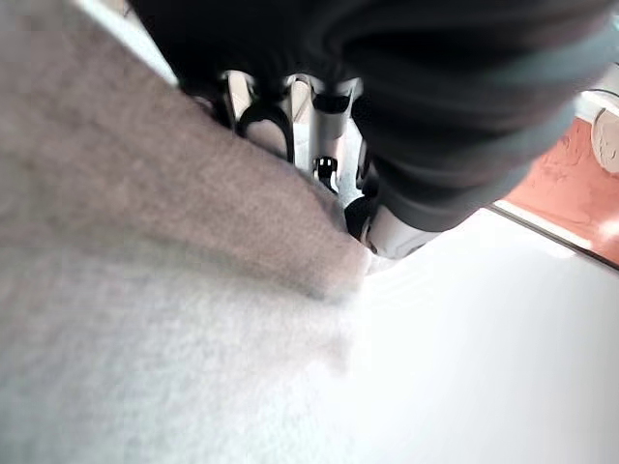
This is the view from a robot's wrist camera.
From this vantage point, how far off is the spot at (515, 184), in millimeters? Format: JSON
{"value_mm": 63}
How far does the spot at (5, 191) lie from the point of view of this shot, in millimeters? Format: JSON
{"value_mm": 80}
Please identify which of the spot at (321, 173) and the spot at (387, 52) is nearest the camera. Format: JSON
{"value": "spot at (387, 52)"}
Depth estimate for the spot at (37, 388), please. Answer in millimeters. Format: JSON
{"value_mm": 79}
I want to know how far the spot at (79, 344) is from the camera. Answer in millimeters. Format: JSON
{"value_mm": 89}
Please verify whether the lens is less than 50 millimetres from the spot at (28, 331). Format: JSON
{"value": false}
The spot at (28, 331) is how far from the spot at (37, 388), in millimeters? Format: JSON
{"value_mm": 16}
